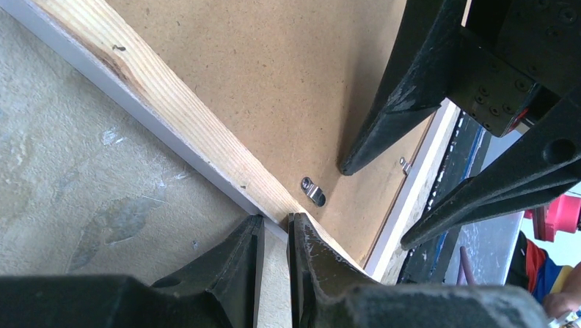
Are the camera and the surface at [522, 97] separated by more than 61 millimetres?
A) No B) Yes
B) Yes
Compare the surface at [180, 76] with the surface at [117, 31]: which one is closer to the camera?
A) the surface at [180, 76] B) the surface at [117, 31]
B) the surface at [117, 31]
Depth to the surface at [367, 109], please.
A) 368 millimetres B) 198 millimetres
B) 198 millimetres
Who is nearer to the camera, the surface at [533, 192] or the surface at [573, 72]?
A) the surface at [533, 192] B) the surface at [573, 72]
B) the surface at [573, 72]
